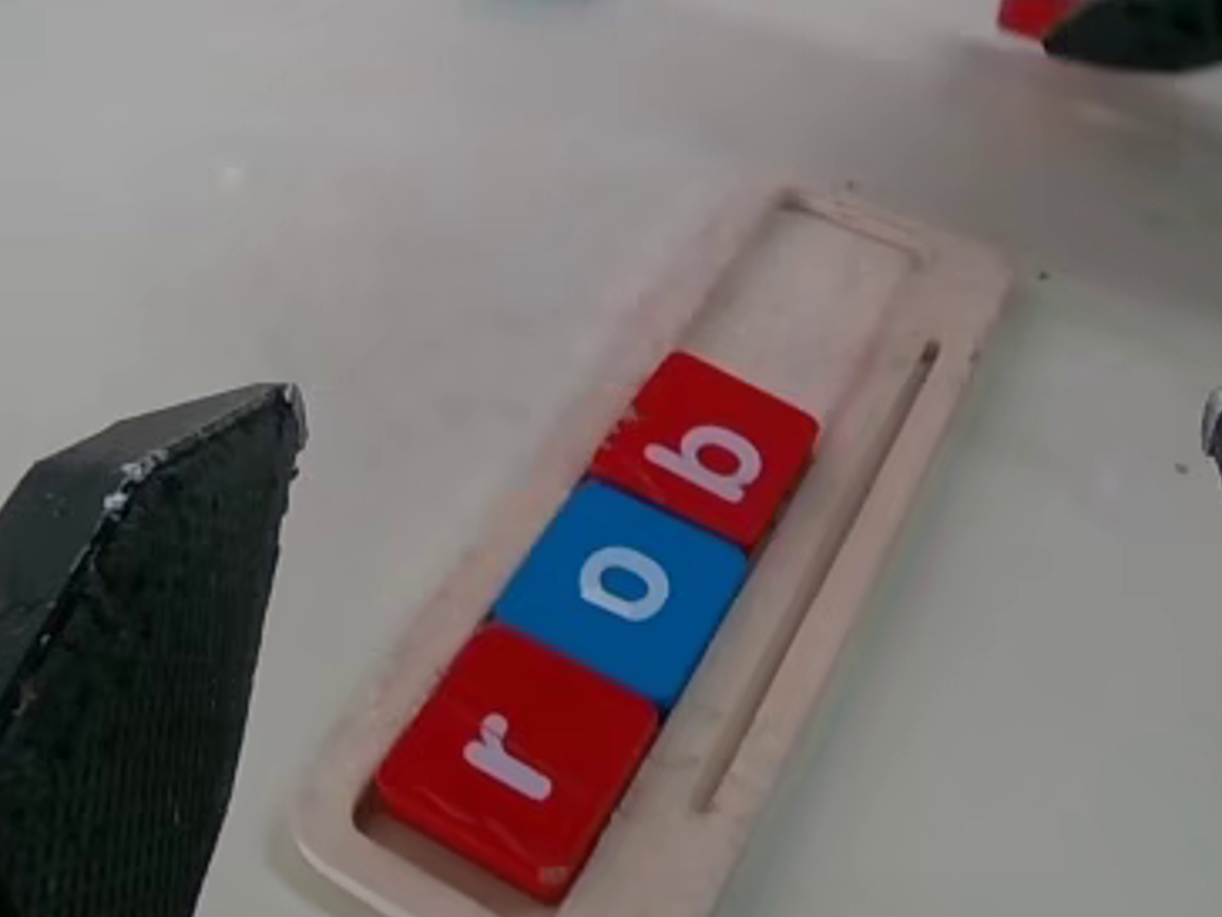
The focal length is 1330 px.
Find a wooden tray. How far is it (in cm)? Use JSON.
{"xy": [851, 310], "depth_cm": 25.7}
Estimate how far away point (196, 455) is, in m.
0.082
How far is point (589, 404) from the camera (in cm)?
23.6
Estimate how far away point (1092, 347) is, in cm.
25.8
